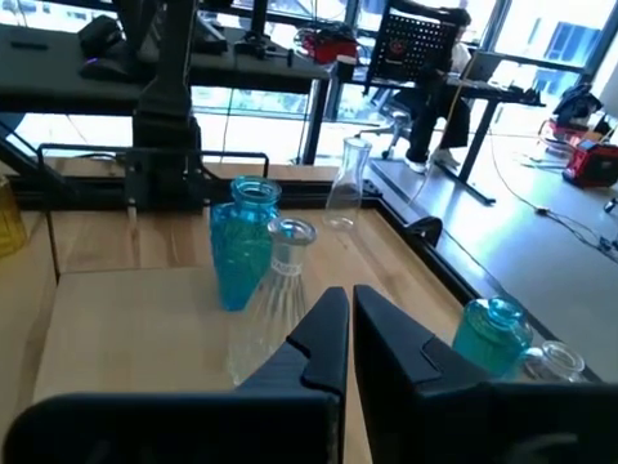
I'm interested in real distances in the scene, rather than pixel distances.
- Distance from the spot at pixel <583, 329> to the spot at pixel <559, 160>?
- 3.156 meters
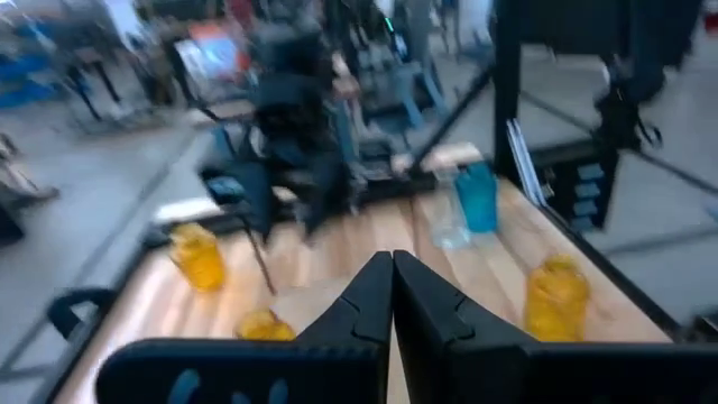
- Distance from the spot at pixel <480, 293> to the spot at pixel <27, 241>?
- 3.573 meters
